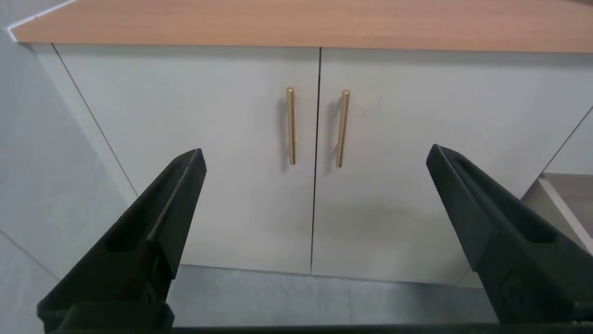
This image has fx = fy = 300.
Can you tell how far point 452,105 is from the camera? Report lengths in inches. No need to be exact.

17

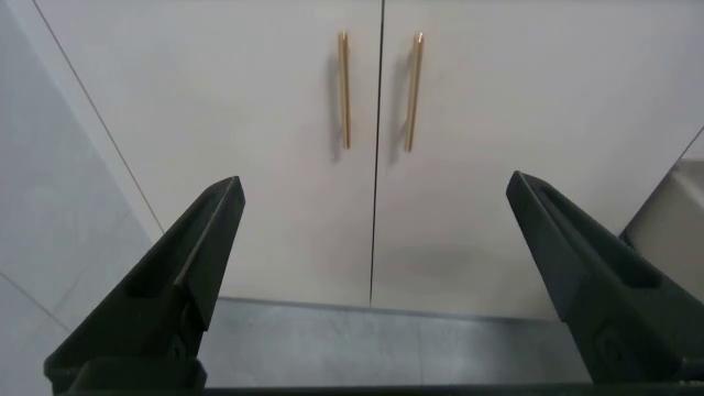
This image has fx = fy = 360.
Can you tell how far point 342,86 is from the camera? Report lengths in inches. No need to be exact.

15

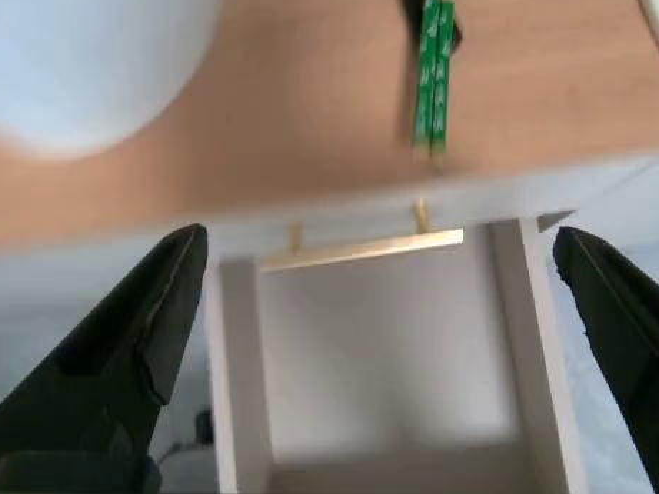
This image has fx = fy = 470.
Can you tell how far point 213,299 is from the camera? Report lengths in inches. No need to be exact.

21

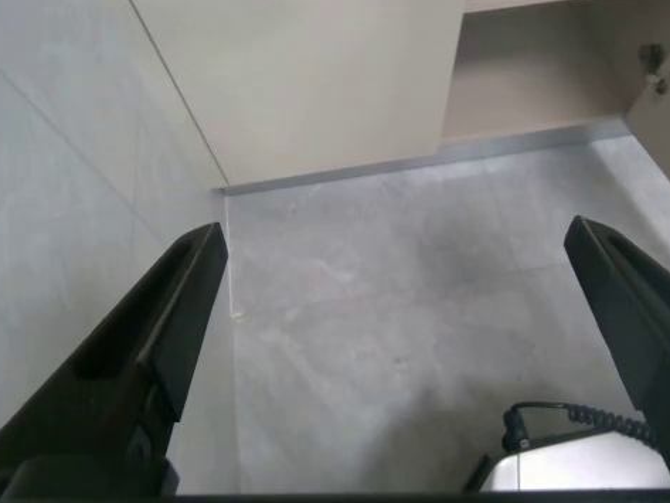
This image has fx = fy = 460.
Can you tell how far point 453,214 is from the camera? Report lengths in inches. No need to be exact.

35

